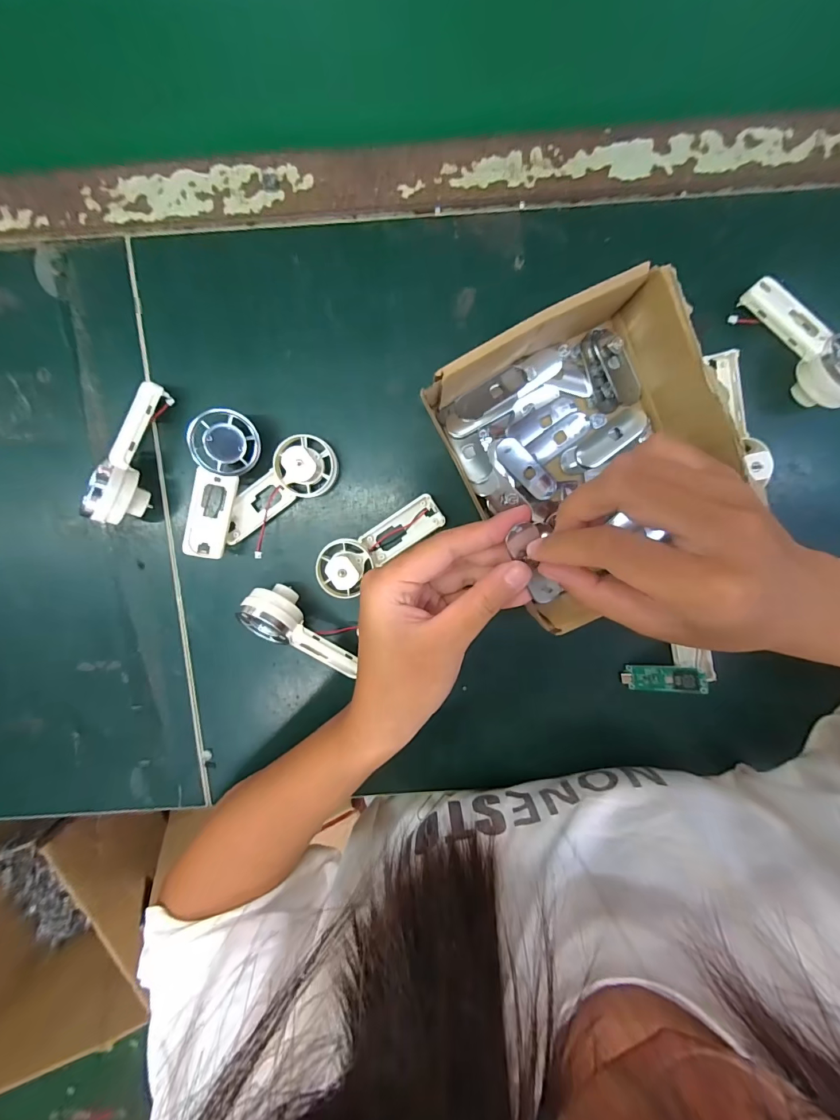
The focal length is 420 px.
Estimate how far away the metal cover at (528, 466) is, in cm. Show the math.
Edges: (498, 442), (550, 498)
Physical size ≈ 5.1 cm
Size in pixels = √((550 - 498)² + (498 - 442)²) = 76 px
Depth = focal length · physical size / size in pixels = 420 · 5.1 / 76 = 28.2 cm
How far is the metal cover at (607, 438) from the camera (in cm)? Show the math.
Edges: (577, 462), (646, 415)
Physical size ≈ 5.5 cm
Size in pixels = √((646 - 577)² + (462 - 415)²) = 83 px
Depth = focal length · physical size / size in pixels = 420 · 5.5 / 83 = 27.8 cm
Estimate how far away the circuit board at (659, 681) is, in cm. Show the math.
Edges: (620, 677), (709, 681)
Physical size ≈ 6.3 cm
Size in pixels = √((709 - 620)² + (681 - 677)²) = 89 px
Depth = focal length · physical size / size in pixels = 420 · 6.3 / 89 = 29.7 cm
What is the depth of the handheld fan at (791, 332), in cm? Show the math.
Edges: (762, 276), (839, 409)
Physical size ≈ 9.5 cm
Size in pixels = √((839 - 762)² + (409 - 276)²) = 154 px
Depth = focal length · physical size / size in pixels = 420 · 9.5 / 154 = 25.9 cm
